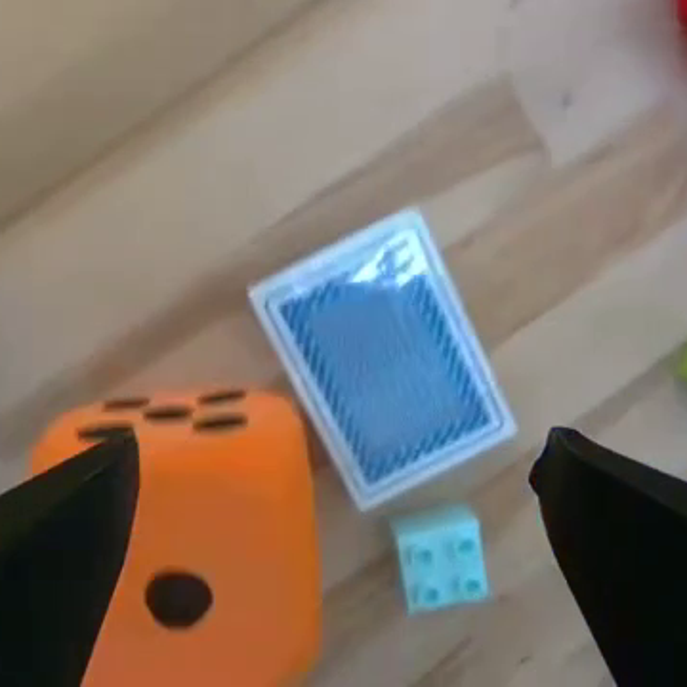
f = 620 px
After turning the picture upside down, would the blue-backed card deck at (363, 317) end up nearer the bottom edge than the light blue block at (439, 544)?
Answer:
yes
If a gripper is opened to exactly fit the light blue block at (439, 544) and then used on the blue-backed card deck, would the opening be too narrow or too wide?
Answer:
too narrow
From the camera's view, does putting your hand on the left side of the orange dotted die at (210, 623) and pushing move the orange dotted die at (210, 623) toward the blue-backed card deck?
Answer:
yes
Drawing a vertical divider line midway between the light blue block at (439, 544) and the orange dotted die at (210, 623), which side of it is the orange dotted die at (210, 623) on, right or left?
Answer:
left
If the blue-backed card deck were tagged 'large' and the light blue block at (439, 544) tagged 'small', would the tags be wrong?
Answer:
no
